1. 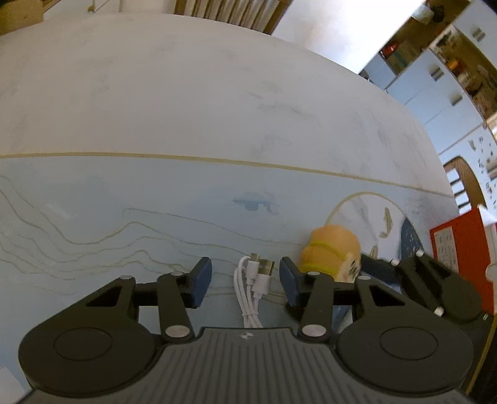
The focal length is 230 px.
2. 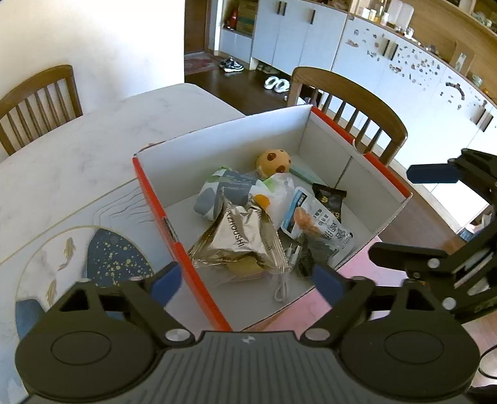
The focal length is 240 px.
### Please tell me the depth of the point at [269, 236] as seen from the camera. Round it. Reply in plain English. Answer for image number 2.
The distance from the camera to the point at [269, 236] is 10 in.

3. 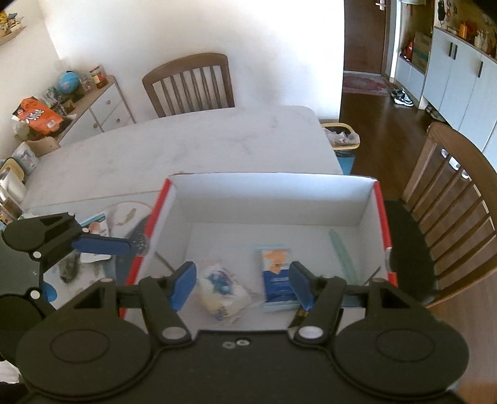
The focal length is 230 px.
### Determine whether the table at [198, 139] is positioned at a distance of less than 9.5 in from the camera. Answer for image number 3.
No.

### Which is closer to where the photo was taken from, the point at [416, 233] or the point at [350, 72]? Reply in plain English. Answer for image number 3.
The nearer to the camera, of the point at [416, 233] and the point at [350, 72], is the point at [416, 233].

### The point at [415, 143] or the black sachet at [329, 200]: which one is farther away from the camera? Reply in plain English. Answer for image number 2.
Of the point at [415, 143] and the black sachet at [329, 200], the more distant from the viewpoint is the point at [415, 143].

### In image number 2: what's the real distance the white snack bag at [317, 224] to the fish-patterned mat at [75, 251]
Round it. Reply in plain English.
The actual distance between the white snack bag at [317, 224] and the fish-patterned mat at [75, 251] is close to 14 in.

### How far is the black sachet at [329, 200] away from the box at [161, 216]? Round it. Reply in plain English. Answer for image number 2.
The real-world distance between the black sachet at [329, 200] and the box at [161, 216] is approximately 9 in.

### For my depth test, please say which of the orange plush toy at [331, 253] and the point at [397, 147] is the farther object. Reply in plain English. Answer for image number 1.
Seen from the camera, of the orange plush toy at [331, 253] and the point at [397, 147] the further one is the point at [397, 147].

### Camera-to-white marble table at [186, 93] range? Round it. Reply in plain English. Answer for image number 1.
The estimated depth of the white marble table at [186, 93] from the camera is 9 in.

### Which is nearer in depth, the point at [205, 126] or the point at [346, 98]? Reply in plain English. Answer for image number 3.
Measured from the camera, the closer of the point at [205, 126] and the point at [346, 98] is the point at [205, 126].

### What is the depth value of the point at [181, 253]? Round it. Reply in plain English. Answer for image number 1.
The point at [181, 253] has a depth from the camera of 7 in.

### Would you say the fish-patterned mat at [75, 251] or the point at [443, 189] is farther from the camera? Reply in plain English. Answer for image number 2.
When the fish-patterned mat at [75, 251] and the point at [443, 189] are compared by camera distance, the farther is the point at [443, 189].

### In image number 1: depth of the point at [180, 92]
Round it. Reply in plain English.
The camera is separated from the point at [180, 92] by 9 in.

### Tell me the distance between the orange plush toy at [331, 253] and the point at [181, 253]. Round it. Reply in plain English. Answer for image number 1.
Taking depth into account, the orange plush toy at [331, 253] and the point at [181, 253] are 4 in apart.

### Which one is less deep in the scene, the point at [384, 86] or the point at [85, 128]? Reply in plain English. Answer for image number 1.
Comparing the point at [384, 86] with the point at [85, 128], the nearer to the camera is the point at [85, 128].

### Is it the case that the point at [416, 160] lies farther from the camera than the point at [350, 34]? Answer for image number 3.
No.

